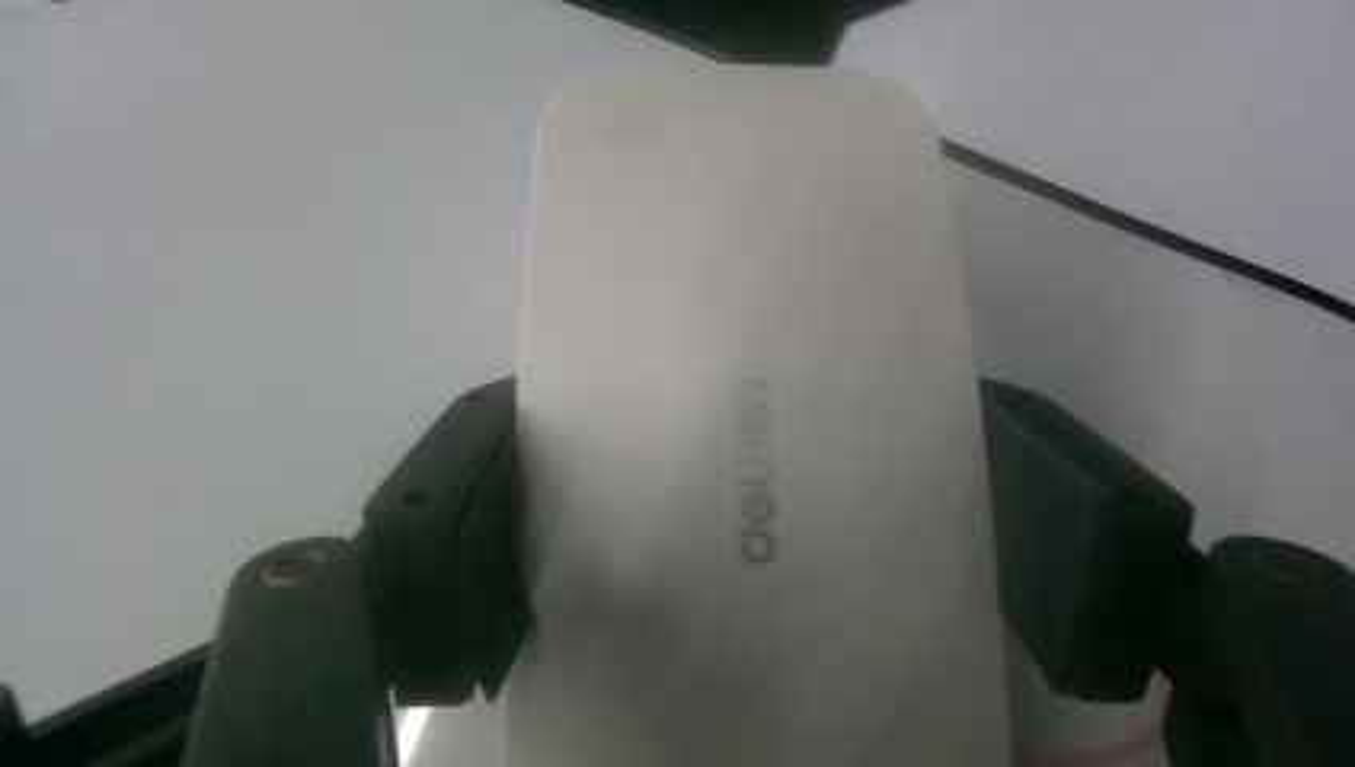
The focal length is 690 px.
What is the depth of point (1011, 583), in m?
0.083
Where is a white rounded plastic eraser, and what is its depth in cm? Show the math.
Pixel: (758, 535)
Endpoints: (519, 417), (976, 417)
Size in the image = 976 - 519 = 457 px
Real size ~ 5.9 cm
Depth = focal length * real size / size in the image = 690 * 5.9 / 457 = 8.9 cm
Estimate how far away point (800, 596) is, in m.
0.083
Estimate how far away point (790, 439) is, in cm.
8.7
